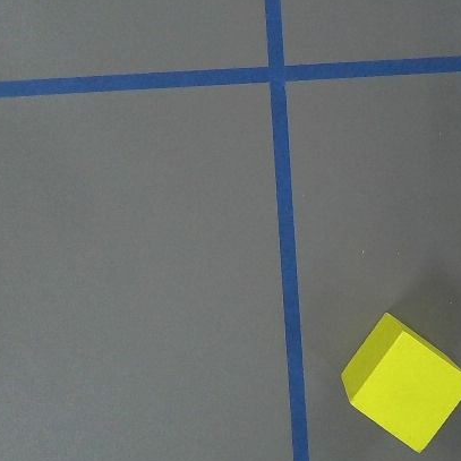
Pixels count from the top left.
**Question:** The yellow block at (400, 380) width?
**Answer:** 0.063 metres.

